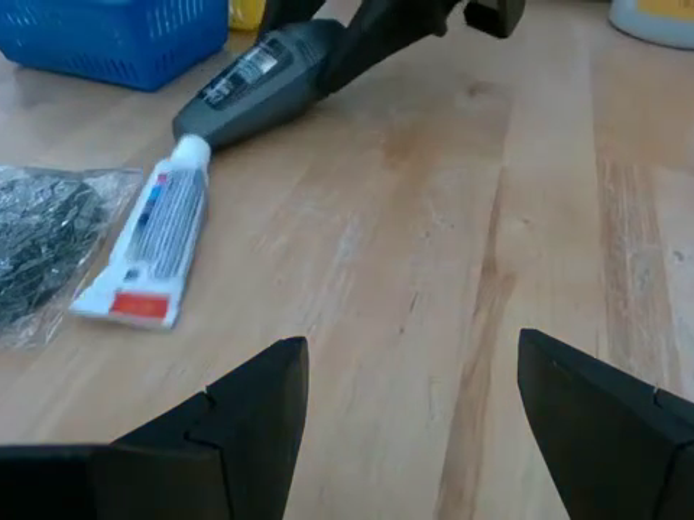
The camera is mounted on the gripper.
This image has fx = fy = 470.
Input: To set a block down between the dark grey oval deodorant stick at x=262, y=91 and the small white tube at x=133, y=295 in the image, which side of the small white tube at x=133, y=295 should it go on, left or right?
A: left
B: right
Output: B
Input: Trimming a strip off just one side edge, which side, left or right, would you crop to cut out the small white tube at x=133, y=295 but keep the dark grey oval deodorant stick at x=262, y=91?
A: left
B: right
Output: A
Input: Reading the picture downward from its upper edge, which comes last, the dark grey oval deodorant stick at x=262, y=91 or the small white tube at x=133, y=295?
A: the dark grey oval deodorant stick
B: the small white tube
Output: B
